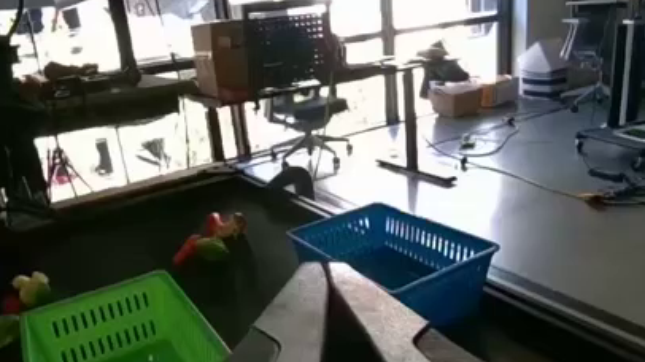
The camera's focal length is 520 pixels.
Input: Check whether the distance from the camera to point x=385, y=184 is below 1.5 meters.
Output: No.
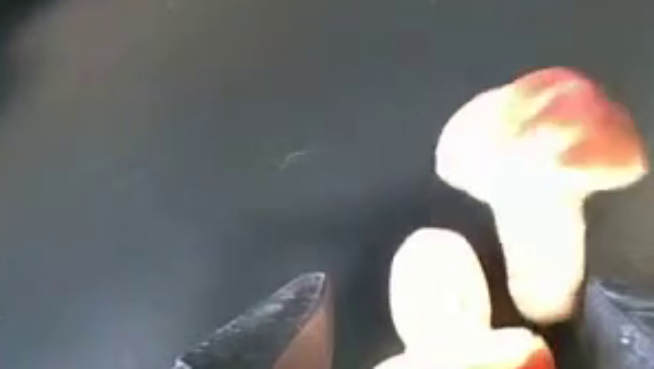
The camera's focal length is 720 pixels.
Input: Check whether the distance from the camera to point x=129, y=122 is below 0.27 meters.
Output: Yes.
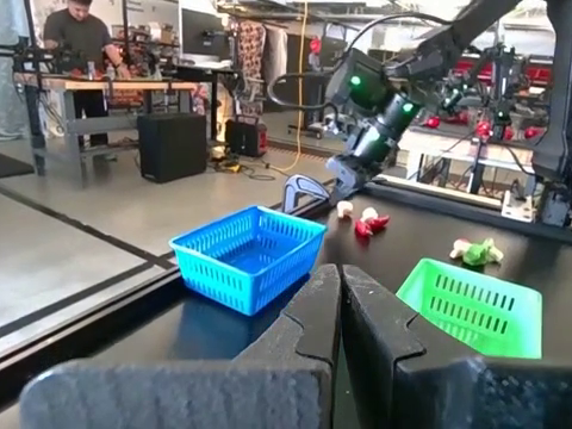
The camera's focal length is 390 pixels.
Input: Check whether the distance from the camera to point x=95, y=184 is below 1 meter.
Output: No.
